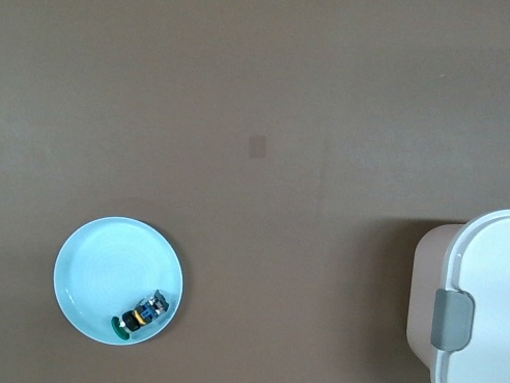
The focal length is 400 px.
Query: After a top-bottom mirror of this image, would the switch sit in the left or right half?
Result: left
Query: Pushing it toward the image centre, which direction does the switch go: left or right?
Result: right
